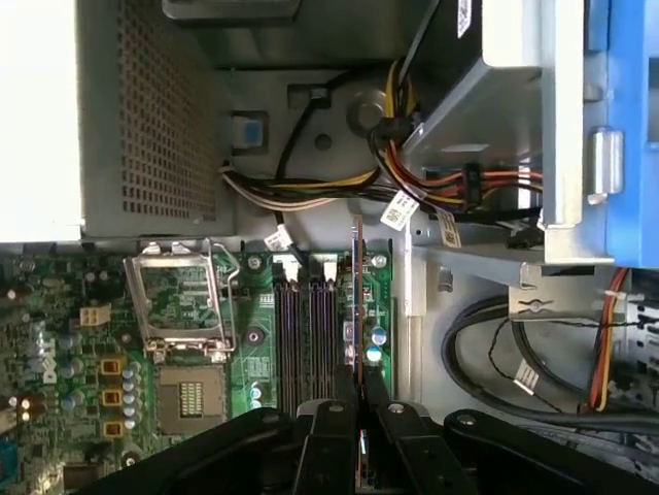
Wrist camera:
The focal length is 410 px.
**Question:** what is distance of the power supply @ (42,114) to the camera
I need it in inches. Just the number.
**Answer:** 3.6

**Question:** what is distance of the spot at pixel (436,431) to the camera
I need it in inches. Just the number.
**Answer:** 4.0

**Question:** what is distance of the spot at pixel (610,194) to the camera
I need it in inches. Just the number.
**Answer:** 3.5

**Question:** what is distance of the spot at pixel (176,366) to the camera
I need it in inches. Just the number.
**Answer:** 9.3

